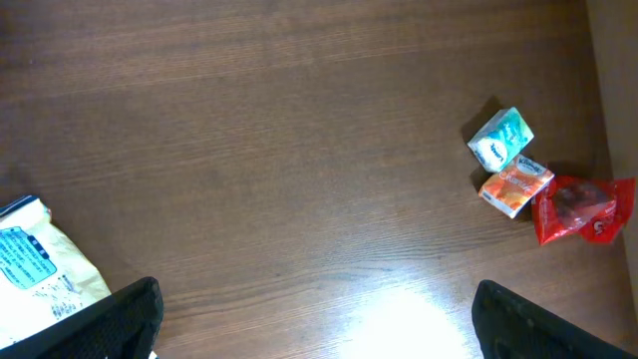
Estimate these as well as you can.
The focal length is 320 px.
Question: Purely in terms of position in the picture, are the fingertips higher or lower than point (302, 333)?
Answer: higher

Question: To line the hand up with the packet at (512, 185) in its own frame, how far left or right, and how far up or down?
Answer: 9.9 in to the right / 4.3 in down

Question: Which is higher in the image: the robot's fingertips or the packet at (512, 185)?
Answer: the packet at (512, 185)

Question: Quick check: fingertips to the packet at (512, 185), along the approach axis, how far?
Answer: 11.9 in

